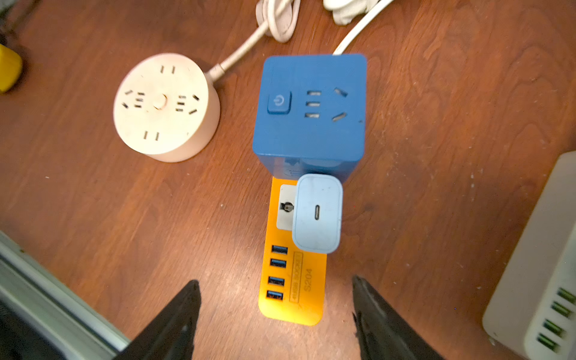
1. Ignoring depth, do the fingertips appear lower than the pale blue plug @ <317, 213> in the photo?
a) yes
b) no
a
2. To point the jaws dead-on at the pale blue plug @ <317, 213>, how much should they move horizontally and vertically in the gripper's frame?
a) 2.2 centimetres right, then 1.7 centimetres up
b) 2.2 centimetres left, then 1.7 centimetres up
a
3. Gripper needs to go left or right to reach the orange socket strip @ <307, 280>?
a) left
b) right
b
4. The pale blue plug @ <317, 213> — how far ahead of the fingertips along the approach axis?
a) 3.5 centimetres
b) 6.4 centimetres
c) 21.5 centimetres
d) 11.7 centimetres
a
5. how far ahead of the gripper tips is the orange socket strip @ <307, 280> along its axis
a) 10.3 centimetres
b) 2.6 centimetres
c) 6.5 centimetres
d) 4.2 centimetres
d
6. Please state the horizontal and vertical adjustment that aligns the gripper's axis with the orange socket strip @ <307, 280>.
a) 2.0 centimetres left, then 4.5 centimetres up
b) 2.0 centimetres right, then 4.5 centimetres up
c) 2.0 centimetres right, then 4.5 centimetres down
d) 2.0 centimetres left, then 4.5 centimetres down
c
